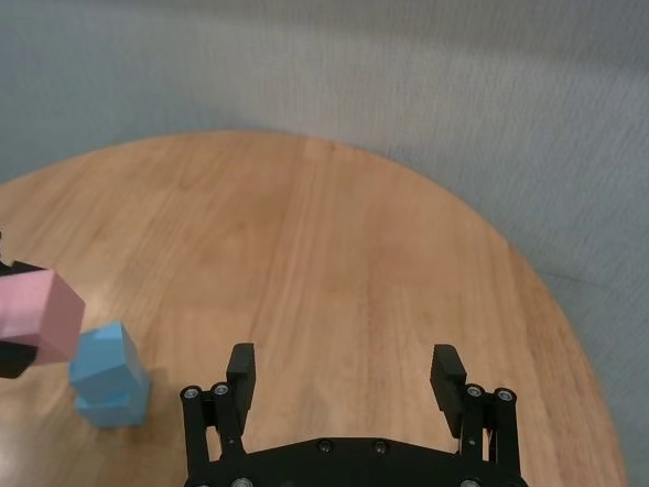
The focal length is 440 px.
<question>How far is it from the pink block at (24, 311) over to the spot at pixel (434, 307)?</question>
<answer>255 millimetres.</answer>
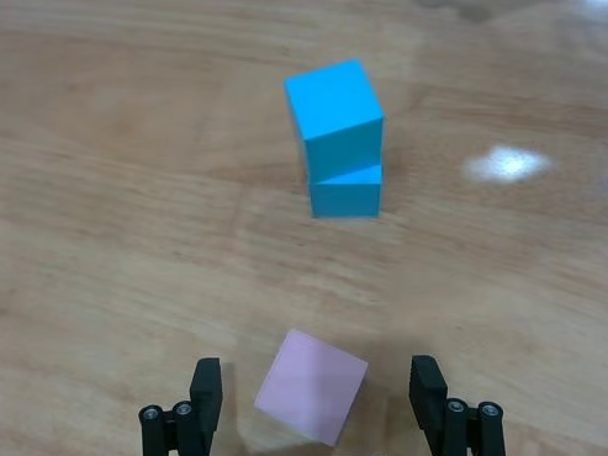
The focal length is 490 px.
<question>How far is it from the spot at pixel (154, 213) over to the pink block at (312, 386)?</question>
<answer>121 millimetres.</answer>
